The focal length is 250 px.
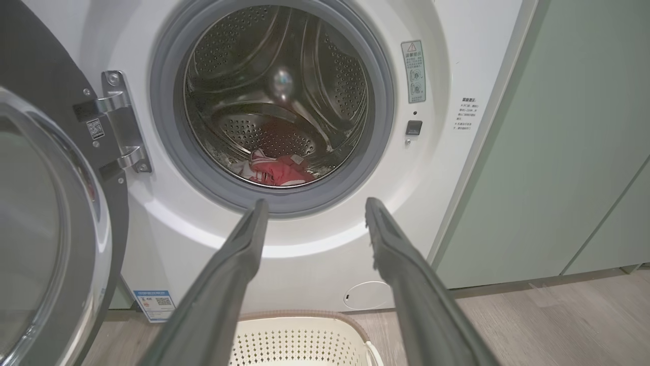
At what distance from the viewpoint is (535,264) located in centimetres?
60.0

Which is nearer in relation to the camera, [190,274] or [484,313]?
[190,274]

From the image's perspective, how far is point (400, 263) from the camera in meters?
0.072

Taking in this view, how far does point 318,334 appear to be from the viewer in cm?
47.7

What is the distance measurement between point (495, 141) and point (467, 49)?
0.162 m

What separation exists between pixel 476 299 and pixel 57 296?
84.7 cm

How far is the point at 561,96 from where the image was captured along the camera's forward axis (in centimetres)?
36.4

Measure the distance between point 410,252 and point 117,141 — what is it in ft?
1.235

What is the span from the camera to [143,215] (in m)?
0.385

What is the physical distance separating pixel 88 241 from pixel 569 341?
37.92 inches

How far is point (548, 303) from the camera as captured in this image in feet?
2.200

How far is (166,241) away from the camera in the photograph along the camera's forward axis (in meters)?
0.416

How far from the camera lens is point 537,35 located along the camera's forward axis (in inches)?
12.26

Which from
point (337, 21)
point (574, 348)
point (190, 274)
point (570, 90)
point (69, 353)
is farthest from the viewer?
point (574, 348)

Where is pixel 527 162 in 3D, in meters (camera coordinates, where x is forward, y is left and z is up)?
(0.421, -0.354, 0.024)

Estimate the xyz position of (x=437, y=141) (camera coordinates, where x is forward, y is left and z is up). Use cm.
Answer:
(37.0, -17.1, 5.2)

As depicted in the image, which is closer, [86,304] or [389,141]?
[86,304]

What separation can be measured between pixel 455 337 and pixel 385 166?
36.6cm

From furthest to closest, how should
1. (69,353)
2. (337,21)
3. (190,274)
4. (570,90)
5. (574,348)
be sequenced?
(574,348) → (190,274) → (570,90) → (337,21) → (69,353)

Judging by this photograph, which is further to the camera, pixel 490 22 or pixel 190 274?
pixel 190 274

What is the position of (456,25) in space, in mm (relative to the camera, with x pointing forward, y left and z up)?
(290, -159, 180)

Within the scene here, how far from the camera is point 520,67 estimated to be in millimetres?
332

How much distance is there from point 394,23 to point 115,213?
0.420 m
